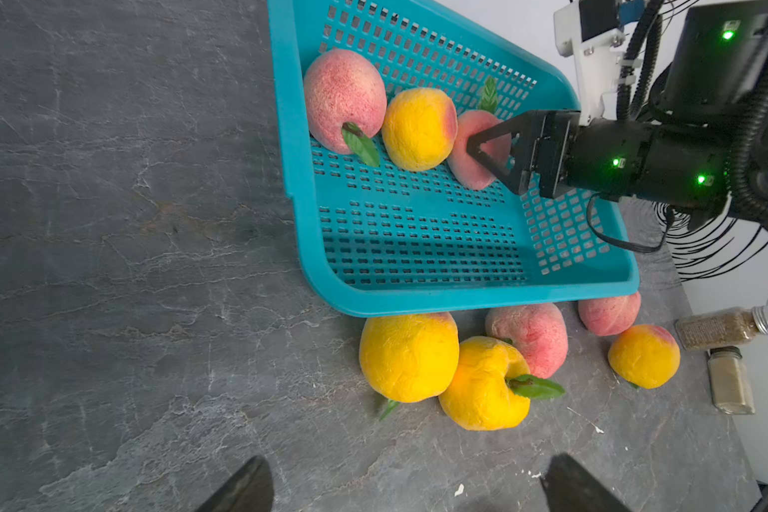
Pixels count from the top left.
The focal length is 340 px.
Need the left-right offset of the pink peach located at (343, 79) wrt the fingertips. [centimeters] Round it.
left: 5 centimeters
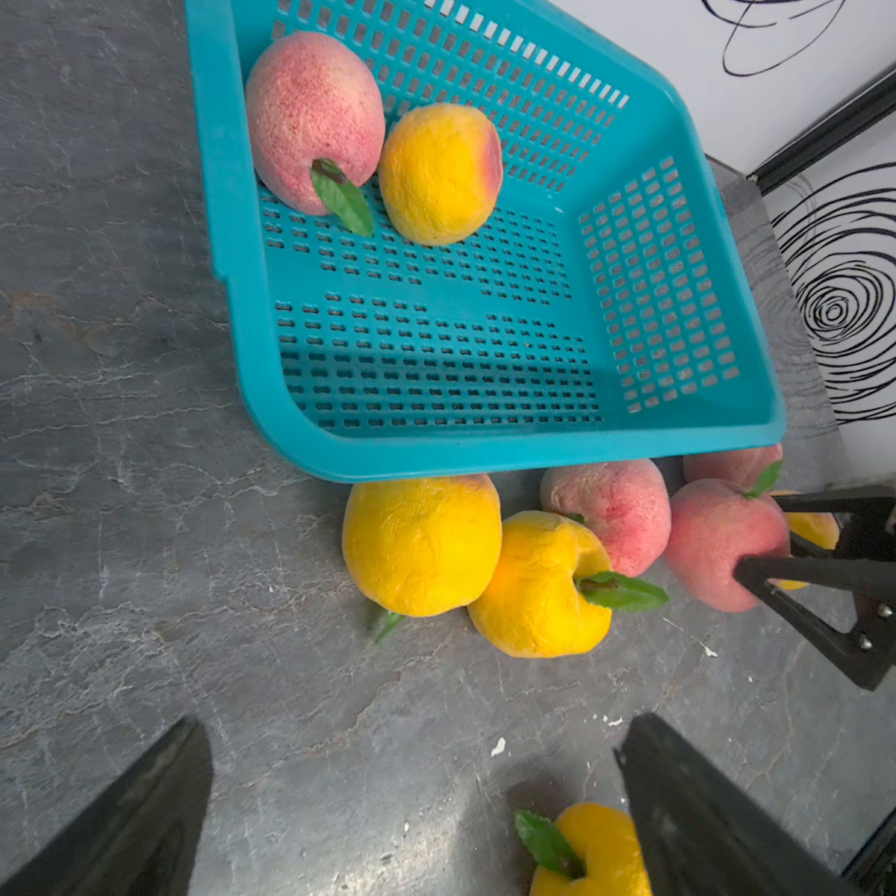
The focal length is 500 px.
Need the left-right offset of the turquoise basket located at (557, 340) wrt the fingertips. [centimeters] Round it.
right: 11 centimeters
